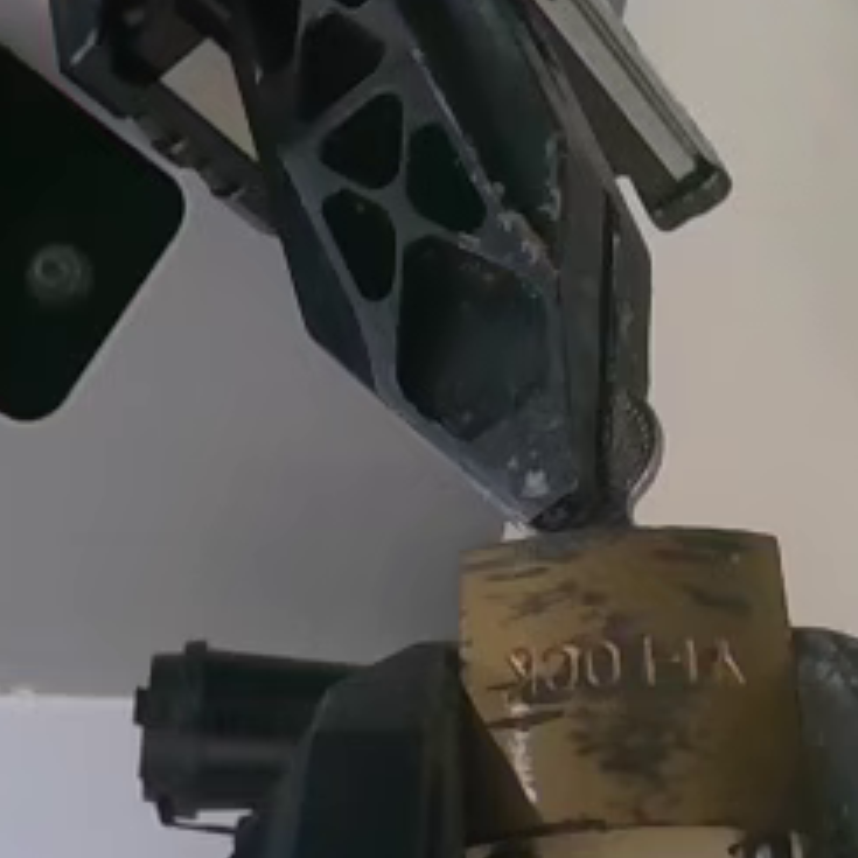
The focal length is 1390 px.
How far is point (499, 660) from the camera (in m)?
0.095
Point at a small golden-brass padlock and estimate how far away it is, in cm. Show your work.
Pixel: (628, 653)
Edges: (480, 713), (794, 694)
Size in pixels = √((794 - 480)² + (713 - 694)²) = 315 px
True size ≈ 2.1 cm
Distance from the camera = focal length · true size / size in pixels = 1390 · 2.1 / 315 = 9.3 cm
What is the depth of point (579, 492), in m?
0.107
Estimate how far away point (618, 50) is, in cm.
14.7
